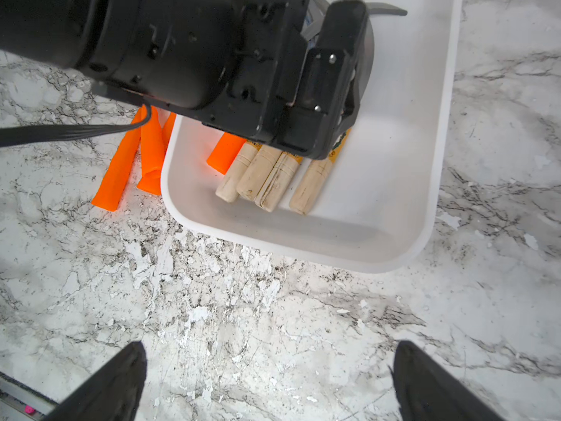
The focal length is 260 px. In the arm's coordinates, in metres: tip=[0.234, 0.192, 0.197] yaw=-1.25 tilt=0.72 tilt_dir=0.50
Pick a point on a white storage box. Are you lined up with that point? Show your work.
White storage box: pixel (290, 249)
Where the gripper would land if it went straight down: (291, 305)
Gap right in the picture ≈ 0.004 m
Gap up in the picture ≈ 0.050 m
Picture right, in the arm's axes = (cos(yaw), sin(yaw)) = (cos(-1.25), sin(-1.25)) = (0.315, -0.949)
Picture up, in the arm's axes = (-sin(yaw), cos(yaw)) = (0.949, 0.315)
Move = gap right * picture right + gap up * picture up = 0.004 * (0.315, -0.949) + 0.050 * (0.949, 0.315) = (0.049, 0.012) m
Target = tip + move = (0.234, 0.192) + (0.049, 0.012) = (0.283, 0.204) m
Distance to move = sqrt(0.049^2 + 0.012^2) = 0.050 m
Lined up (within 0.02 m)? 0.050 >= 0.02, so no
